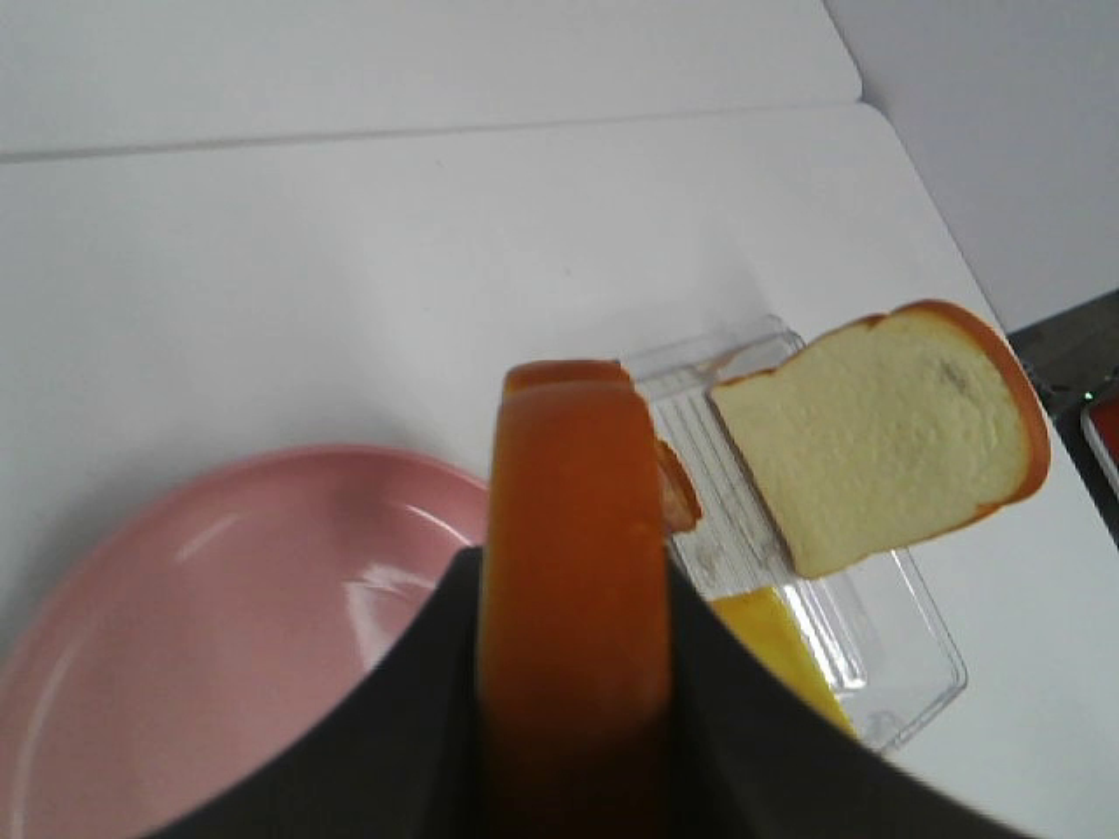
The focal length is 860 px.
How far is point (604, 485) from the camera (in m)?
0.089
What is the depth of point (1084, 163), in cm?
57.6
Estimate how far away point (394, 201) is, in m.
0.393
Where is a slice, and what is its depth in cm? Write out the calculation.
Position in the image: (896, 432)
Opposite edges: (761, 493), (1020, 371)
Apparent size = √((1020 − 761)² + (493 − 371)²) = 286 px
Real size ≈ 13.1 cm
Distance from the camera = focal length × real size ÷ apparent size = 860 × 13.1 ÷ 286 = 39.4 cm
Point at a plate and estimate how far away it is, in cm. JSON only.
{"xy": [222, 621], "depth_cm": 28.6}
